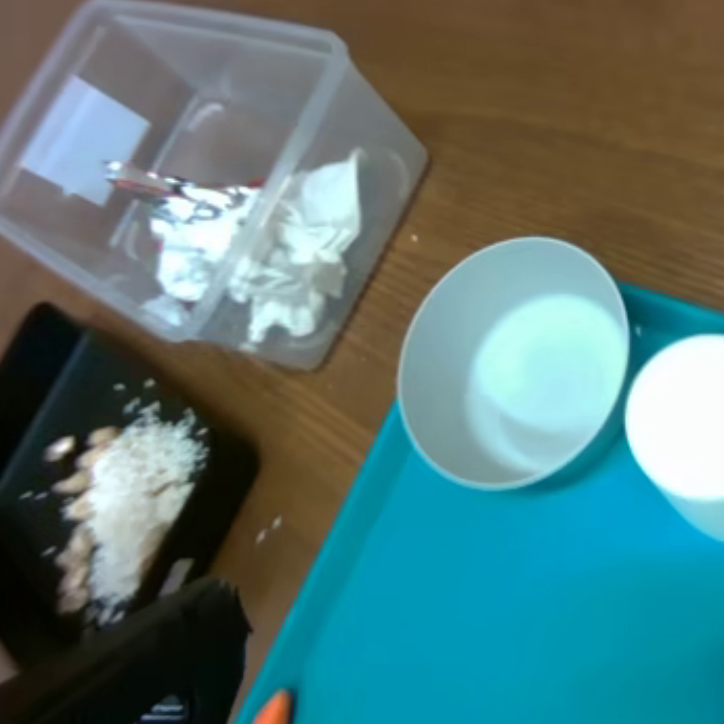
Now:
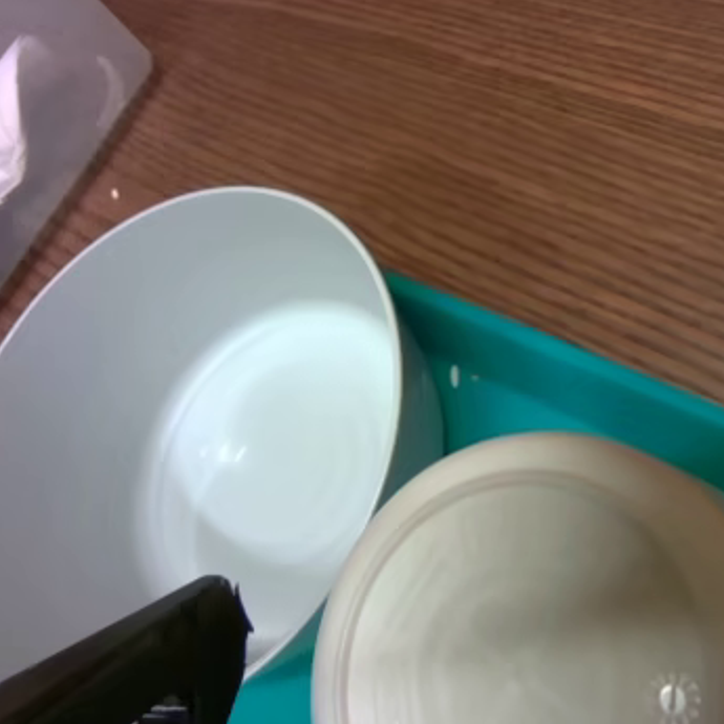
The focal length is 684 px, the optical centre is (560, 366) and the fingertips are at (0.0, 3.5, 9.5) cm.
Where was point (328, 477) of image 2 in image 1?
[577, 387]
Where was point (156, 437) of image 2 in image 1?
[474, 372]
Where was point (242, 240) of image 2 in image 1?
[522, 263]
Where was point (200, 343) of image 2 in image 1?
[495, 320]
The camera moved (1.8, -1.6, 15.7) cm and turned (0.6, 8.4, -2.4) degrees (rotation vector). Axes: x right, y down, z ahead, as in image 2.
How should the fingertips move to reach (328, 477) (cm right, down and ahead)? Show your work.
In image 1: (577, 387)
Lens distortion: small
Without the rotation = (577, 387) rotated by (-0.6, -8.4, 2.4) degrees = (475, 393)
Disparity in x = 475 - 328 = 147 px
Pixels from centre = 475 - 560 = -85 px
Depth = (focal length · move right - pixels from centre · move ahead) / disparity = (684 · 1.8 - (-85) · 15.7) / 147 = (1231.2 - (-1334.5)) / 147 = 2565.7 / 147 = 17.5 cm
Right of the camera = (x - centre x) · depth / focal length = (328 - 560) · 17.5 / 684 = -5.9 cm
Down from the camera = (y - centre y) · depth / focal length = (477 - 366) · 17.5 / 684 = 2.8 cm
Offset = (right, down, depth) - fingertips = (-5.9, 2.8, 17.5) - (0.0, 3.5, 9.5) = (-5.9, -0.7, 8.0) cm
Between the fingers? no
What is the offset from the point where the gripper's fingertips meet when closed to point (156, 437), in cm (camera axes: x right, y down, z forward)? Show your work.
In image 1: (474, 372)
Lens distortion: small
Without the rotation = (474, 372) rotated by (-0.6, -8.4, 2.4) degrees = (369, 374)
Disparity in x = 369 - 156 = 213 px
Pixels from centre = 369 - 560 = -191 px
Depth = (focal length · move right - pixels from centre · move ahead) / disparity = (684 · 1.8 - (-191) · 15.7) / 213 = (1231.2 - (-2998.7)) / 213 = 4229.9 / 213 = 19.9 cm
Right of the camera ≈ -11.9 cm
Down from the camera ≈ 2.1 cm
Offset = (right, down, depth) - fingertips = (-11.9, 2.1, 19.9) - (0.0, 3.5, 9.5) = (-11.9, -1.4, 10.4) cm
Between the fingers? no
